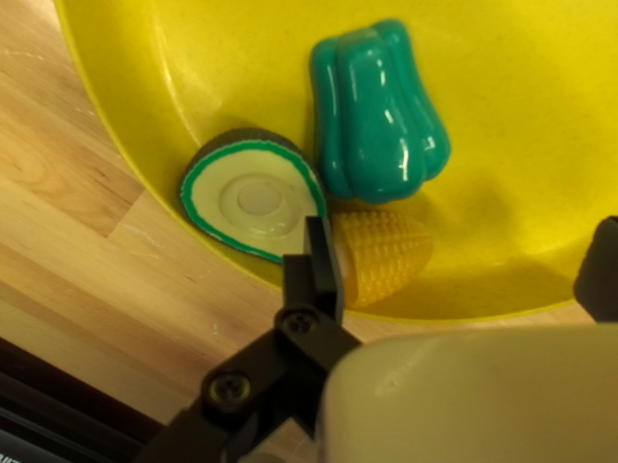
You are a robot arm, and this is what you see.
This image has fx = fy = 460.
[request] How much more distant from the viewpoint is the toy corn at column 385, row 257 than pixel column 388, row 86?
[reply] 24 mm
[request] How much more distant from the viewpoint is pixel column 495, row 177 than the teal toy bell pepper at column 378, row 119?
[reply] 38 mm
[request] How much more distant from the viewpoint is pixel column 135, row 385 than pixel column 554, row 346?
[reply] 176 mm
